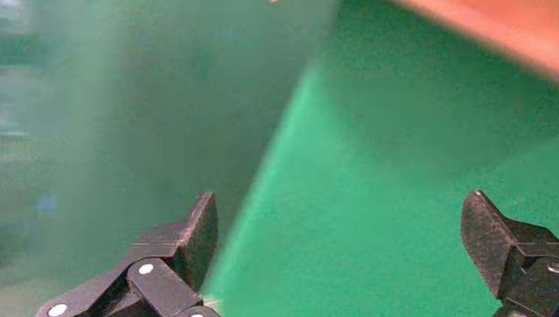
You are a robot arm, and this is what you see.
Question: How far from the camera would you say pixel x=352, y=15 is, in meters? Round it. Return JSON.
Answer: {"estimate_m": 0.30}

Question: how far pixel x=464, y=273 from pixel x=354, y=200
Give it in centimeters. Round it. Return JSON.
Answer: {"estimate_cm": 10}

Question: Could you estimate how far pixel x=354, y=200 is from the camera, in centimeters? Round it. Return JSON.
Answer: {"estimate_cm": 31}

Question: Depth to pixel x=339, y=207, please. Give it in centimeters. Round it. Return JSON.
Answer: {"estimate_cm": 32}

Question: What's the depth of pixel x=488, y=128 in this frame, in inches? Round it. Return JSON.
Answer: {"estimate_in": 9}

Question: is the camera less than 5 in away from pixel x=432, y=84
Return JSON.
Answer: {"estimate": false}

